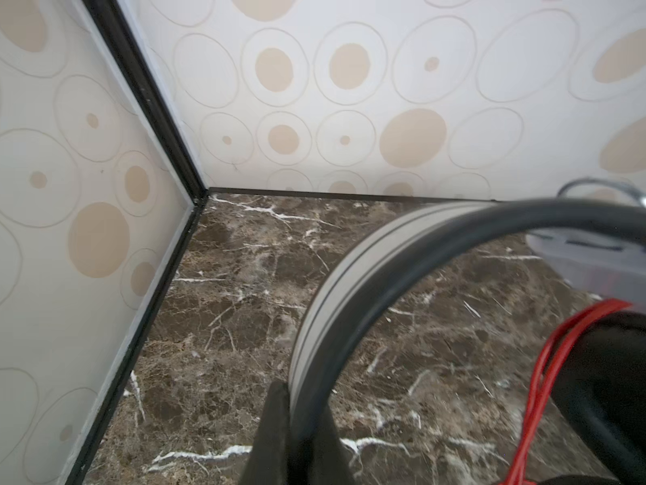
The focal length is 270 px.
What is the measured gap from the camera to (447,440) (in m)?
0.33

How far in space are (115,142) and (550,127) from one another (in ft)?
2.19

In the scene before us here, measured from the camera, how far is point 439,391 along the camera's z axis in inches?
13.99

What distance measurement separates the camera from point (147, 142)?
45.6 cm

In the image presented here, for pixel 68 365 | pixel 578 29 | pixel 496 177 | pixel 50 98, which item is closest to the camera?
pixel 50 98

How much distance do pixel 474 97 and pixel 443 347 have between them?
1.107 ft

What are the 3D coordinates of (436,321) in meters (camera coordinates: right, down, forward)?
(0.157, 0.104, 0.405)

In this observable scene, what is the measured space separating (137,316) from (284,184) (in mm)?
365

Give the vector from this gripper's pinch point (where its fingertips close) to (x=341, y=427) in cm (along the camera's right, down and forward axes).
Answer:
(3.1, 15.8, 23.9)

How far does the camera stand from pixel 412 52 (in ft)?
1.25

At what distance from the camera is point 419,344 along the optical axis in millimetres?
387

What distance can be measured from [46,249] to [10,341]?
10.1cm

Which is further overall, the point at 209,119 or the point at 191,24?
the point at 209,119

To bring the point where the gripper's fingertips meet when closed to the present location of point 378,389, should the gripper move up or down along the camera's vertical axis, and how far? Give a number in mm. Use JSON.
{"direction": "down", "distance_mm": 124}

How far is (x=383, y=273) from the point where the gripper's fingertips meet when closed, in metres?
0.06

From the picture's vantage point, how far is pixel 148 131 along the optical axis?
0.45 meters

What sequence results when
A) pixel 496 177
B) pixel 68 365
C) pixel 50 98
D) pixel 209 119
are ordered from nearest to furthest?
pixel 50 98, pixel 68 365, pixel 209 119, pixel 496 177

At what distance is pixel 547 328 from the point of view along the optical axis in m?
0.40

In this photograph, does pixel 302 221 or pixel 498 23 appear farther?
pixel 302 221

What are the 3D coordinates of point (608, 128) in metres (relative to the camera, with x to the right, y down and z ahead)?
(0.414, -0.157, 0.447)

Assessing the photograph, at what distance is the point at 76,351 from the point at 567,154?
79.5cm

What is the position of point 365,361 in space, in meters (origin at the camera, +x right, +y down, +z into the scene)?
(0.054, 0.150, 0.373)

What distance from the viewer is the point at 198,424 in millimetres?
329

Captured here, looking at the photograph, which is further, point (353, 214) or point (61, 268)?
point (353, 214)

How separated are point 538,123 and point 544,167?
3.43 inches

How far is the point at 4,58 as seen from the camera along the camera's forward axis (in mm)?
245

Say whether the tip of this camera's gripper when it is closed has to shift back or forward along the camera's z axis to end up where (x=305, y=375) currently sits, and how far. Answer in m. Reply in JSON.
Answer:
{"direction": "back", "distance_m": 0.027}
